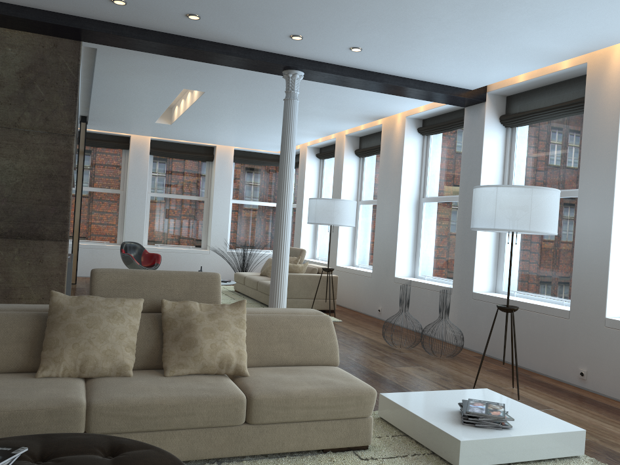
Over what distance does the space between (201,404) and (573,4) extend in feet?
12.1

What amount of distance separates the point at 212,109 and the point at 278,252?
3713mm

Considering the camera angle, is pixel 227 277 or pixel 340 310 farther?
pixel 227 277

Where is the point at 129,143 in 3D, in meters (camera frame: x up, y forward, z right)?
(1.88, 12.36, -3.83)

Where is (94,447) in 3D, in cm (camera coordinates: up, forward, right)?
(-83, 225, -84)

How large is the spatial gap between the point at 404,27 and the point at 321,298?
502 centimetres

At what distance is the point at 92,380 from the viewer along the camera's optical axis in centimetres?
308

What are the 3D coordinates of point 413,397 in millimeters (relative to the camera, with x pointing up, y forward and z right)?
(-1107, 3891, 694)

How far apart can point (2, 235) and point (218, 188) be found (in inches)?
303

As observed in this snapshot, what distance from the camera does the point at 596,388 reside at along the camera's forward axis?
511cm

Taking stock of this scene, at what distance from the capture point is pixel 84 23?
16.9 feet

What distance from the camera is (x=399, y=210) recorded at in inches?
332

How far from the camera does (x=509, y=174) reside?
6.85m

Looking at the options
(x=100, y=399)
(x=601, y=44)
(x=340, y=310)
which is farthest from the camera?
(x=340, y=310)

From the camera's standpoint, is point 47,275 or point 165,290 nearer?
point 165,290

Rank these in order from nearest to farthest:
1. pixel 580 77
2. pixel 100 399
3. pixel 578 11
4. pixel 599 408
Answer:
1. pixel 100 399
2. pixel 578 11
3. pixel 599 408
4. pixel 580 77

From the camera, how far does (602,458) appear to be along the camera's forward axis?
11.5ft

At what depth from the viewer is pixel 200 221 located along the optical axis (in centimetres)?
1312

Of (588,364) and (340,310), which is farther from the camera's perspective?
(340,310)

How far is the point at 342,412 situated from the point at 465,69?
4008mm

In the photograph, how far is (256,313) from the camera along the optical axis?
3.84m

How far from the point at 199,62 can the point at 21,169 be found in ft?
7.06

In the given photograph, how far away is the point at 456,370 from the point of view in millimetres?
5627
